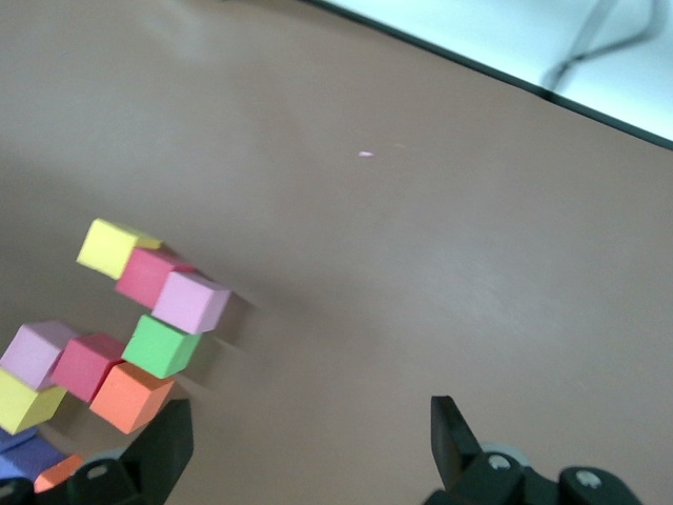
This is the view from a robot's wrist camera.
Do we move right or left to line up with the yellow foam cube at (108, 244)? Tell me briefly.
For the yellow foam cube at (108, 244), it's left.
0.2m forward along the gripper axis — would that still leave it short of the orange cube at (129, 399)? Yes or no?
Yes
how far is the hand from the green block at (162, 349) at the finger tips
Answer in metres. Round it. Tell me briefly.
Something like 0.39m.
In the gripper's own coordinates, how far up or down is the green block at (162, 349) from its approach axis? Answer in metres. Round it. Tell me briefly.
Move 0.09m down.
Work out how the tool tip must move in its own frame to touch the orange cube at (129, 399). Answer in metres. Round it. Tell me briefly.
The gripper should go 0.24m left, 0.15m down and 0.31m forward.
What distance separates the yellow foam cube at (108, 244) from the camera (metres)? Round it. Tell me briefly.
The depth is 0.50m.
